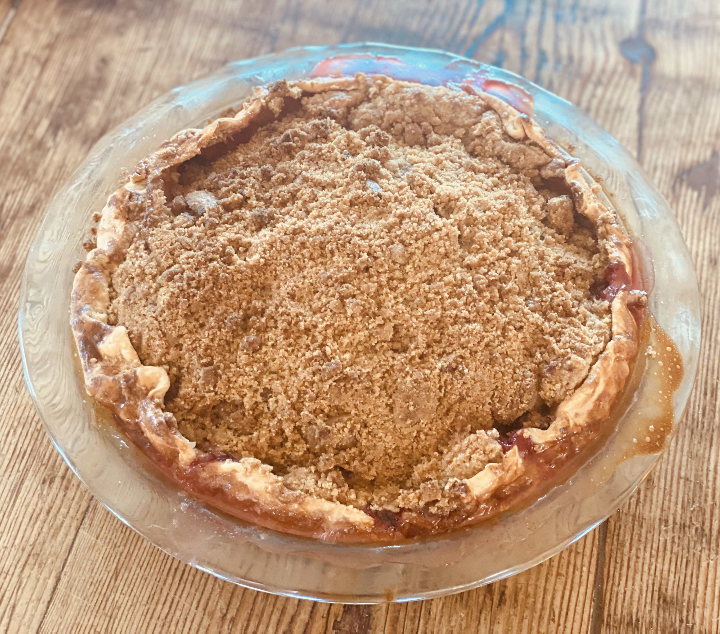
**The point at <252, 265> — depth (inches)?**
14.1

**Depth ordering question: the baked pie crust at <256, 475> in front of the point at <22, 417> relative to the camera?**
Yes.

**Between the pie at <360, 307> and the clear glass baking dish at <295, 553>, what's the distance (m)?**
0.098

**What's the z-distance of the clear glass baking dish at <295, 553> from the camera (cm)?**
34.3

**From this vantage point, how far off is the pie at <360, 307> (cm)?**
35.0

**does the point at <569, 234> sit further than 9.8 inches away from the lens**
Yes.

